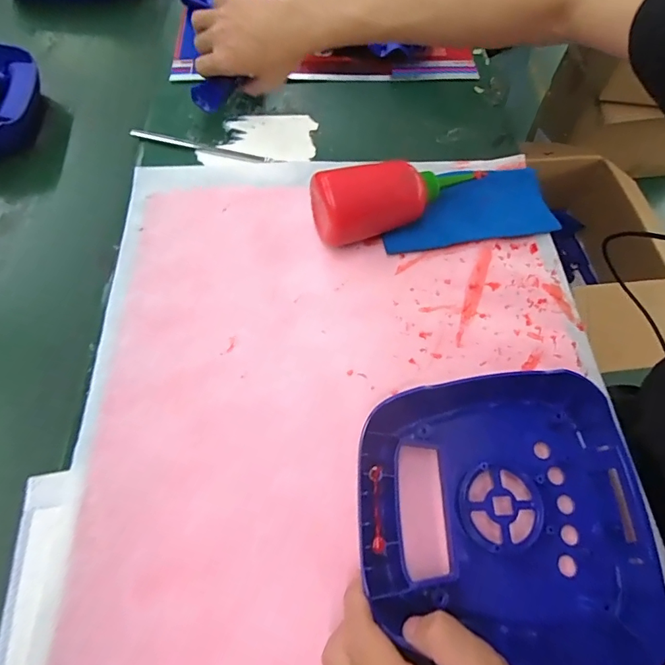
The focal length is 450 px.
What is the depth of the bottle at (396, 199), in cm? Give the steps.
Edge pixels: (310, 203), (485, 173)
Actual size ≈ 16.3 cm
Apparent size = √((485 − 310)² + (203 − 173)²) = 178 px
Depth = focal length × actual size / apparent size = 450 × 16.3 / 178 = 41.2 cm
